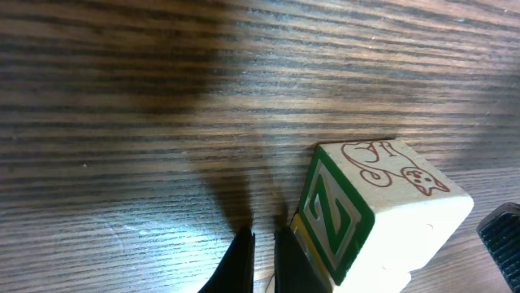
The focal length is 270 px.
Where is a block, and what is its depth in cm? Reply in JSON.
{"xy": [383, 208], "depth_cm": 5.8}
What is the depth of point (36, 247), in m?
0.073
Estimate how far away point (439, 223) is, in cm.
6.5
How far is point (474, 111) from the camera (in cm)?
9.2
